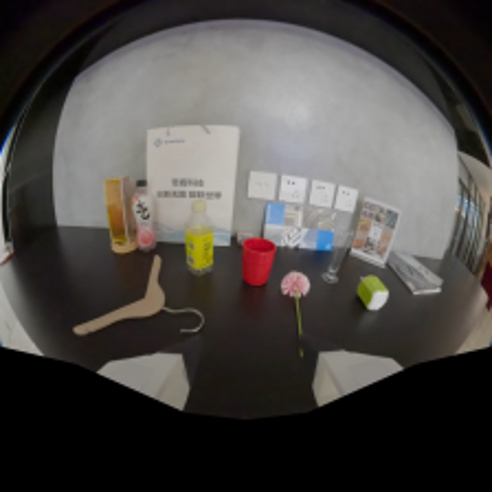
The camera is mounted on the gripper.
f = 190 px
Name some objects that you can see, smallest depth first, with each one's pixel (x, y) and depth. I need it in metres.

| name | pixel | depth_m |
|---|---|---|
| wooden clothes hanger | [152, 302] | 0.338 |
| green and white container | [372, 293] | 0.349 |
| red plastic cup | [258, 253] | 0.385 |
| yellow drink bottle | [198, 231] | 0.397 |
| pink flower | [297, 284] | 0.401 |
| clear glass vase | [343, 240] | 0.412 |
| pink drink bottle | [141, 205] | 0.451 |
| white paper bag | [187, 163] | 0.463 |
| blue and white box | [286, 225] | 0.615 |

